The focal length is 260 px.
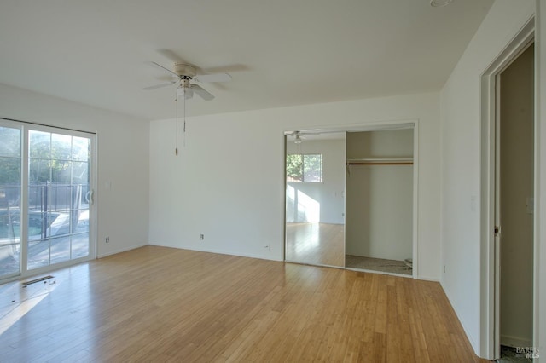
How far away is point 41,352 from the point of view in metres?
2.17

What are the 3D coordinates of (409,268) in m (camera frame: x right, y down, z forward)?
(2.16, 1.38, 4.17)

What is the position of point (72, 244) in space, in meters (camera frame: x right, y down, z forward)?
(-3.40, 1.07, 4.49)

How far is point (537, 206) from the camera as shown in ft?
4.09

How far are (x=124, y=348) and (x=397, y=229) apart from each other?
4173 mm

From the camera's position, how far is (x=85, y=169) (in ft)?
15.3

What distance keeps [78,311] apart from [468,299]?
3897 millimetres

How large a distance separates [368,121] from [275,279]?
9.05ft

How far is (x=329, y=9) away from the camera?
195 cm

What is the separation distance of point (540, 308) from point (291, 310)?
7.02 feet

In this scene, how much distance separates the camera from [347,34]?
2.28 m

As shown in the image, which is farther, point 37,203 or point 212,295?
point 37,203

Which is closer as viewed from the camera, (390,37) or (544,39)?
(544,39)

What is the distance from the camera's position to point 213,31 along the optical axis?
2.23 metres

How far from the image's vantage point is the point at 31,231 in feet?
13.0

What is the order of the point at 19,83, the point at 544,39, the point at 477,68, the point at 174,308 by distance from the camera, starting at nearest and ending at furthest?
the point at 544,39
the point at 477,68
the point at 174,308
the point at 19,83

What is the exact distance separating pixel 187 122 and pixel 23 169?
2675mm

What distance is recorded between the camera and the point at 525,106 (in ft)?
7.18

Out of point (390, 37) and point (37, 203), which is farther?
point (37, 203)

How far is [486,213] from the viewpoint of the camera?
2.07 m

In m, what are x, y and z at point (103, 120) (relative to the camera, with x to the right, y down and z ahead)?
(-3.11, -1.12, 4.84)

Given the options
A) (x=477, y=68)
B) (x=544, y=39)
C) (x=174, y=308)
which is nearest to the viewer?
(x=544, y=39)

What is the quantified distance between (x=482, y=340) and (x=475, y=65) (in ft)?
7.45
